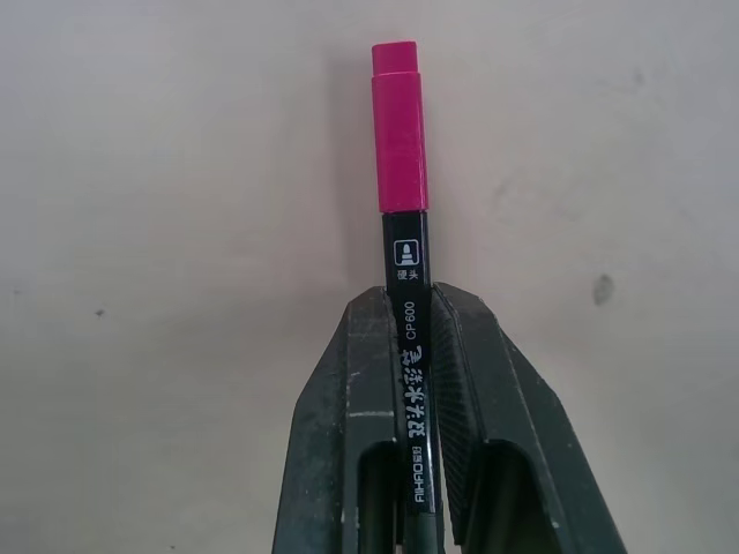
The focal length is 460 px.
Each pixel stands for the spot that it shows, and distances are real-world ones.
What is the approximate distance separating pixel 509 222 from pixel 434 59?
0.134ft

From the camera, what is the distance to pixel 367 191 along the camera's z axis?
0.351 feet

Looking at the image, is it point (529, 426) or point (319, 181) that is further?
point (319, 181)

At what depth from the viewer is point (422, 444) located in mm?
92

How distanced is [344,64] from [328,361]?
0.07m

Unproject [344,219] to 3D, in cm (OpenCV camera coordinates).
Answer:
(-0.6, -1.4, 10.7)

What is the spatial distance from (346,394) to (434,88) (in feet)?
0.24

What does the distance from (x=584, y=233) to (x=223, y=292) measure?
8.7cm

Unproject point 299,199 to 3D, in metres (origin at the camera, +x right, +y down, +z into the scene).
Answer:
(-0.016, -0.018, 0.104)

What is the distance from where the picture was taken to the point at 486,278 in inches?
4.29

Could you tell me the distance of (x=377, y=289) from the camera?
0.309 feet

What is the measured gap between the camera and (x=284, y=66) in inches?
3.96

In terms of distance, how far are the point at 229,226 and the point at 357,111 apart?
0.130ft

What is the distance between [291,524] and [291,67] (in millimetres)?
90

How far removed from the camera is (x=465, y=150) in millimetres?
105

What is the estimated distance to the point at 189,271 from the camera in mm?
105

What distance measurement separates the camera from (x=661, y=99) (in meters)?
0.11

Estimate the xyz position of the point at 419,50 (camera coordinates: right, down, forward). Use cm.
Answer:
(1.1, -5.1, 10.1)

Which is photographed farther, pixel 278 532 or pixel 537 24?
pixel 537 24

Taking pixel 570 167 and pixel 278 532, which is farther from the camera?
pixel 570 167

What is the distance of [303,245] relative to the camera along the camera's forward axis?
0.11m
